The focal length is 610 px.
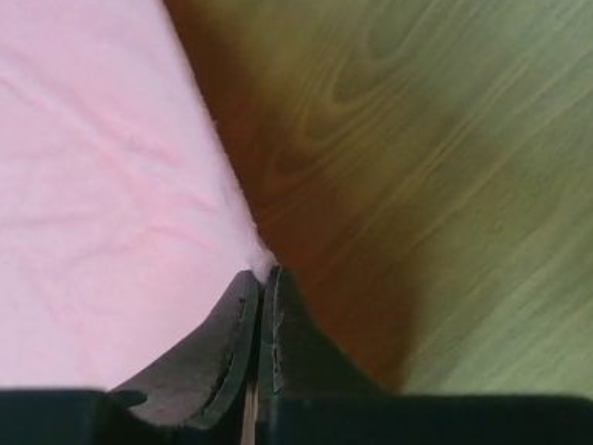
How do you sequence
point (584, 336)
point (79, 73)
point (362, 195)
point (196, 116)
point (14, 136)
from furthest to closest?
point (14, 136)
point (79, 73)
point (196, 116)
point (362, 195)
point (584, 336)

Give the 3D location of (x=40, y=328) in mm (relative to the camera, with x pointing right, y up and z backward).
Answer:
(-140, -58, -333)

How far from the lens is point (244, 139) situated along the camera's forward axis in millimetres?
270

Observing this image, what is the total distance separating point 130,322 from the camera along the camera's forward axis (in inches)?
12.02

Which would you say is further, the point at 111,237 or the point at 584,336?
the point at 111,237

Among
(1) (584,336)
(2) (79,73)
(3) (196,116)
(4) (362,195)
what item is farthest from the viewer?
(2) (79,73)

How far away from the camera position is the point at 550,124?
212mm

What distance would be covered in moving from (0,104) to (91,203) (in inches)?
3.12

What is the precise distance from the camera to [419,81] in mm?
230

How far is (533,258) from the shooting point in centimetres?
22.2

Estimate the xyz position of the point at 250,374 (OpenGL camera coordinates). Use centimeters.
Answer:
(-0.7, -2.2, -8.9)

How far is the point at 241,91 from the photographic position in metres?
0.267

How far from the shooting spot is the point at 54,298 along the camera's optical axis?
12.87 inches

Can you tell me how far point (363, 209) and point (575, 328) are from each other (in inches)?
3.52

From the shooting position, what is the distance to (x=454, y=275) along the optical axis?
0.776 feet

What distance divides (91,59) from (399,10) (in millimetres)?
150

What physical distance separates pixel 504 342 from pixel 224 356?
0.168 metres

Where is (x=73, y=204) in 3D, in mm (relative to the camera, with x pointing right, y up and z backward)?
(-115, 9, -313)

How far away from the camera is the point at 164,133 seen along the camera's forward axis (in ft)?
0.903

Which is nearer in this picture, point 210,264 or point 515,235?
point 515,235

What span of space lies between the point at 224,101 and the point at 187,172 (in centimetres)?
3.6

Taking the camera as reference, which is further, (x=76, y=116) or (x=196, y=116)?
(x=76, y=116)
